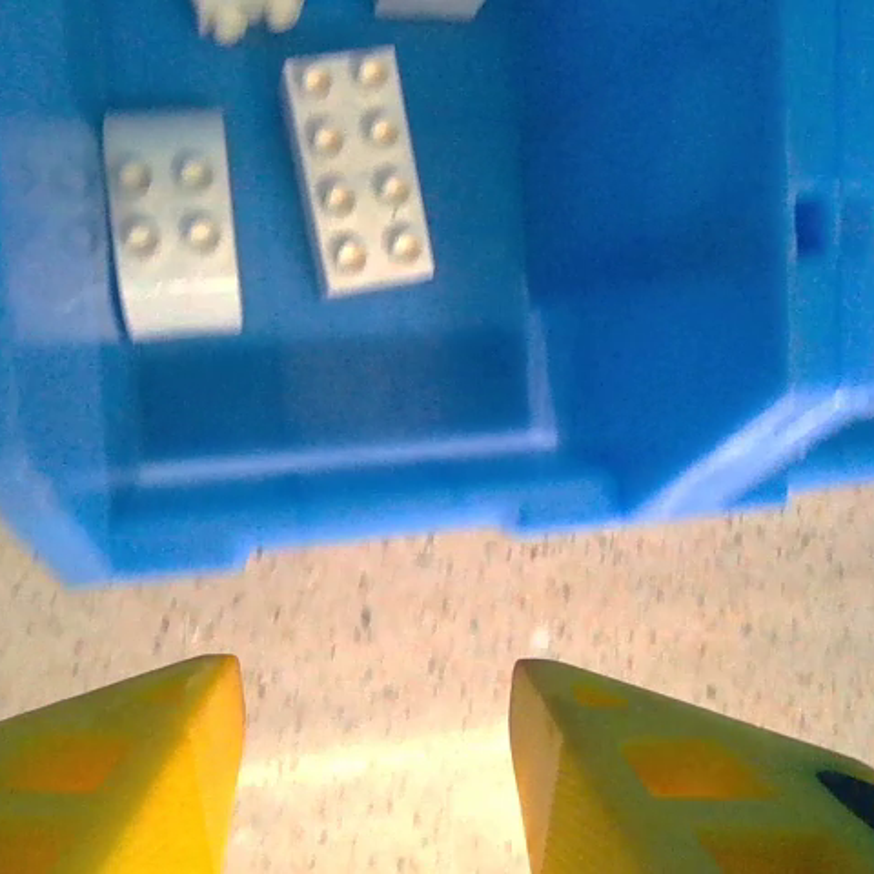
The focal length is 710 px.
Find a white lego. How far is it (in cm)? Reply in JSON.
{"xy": [343, 99], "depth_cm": 19.5}
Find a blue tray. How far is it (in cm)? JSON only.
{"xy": [650, 314], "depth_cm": 17.3}
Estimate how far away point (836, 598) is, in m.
0.269
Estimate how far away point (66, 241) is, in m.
0.143
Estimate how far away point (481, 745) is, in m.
0.247
